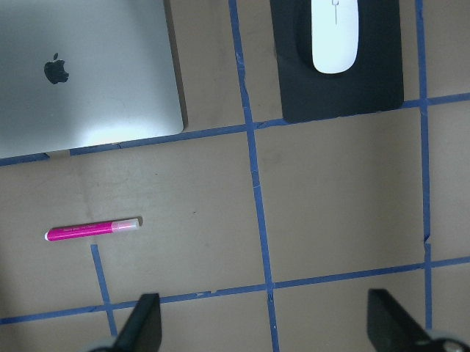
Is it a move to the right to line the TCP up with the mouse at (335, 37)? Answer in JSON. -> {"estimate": true}
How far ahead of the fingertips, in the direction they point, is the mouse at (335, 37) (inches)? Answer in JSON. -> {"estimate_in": 11.2}
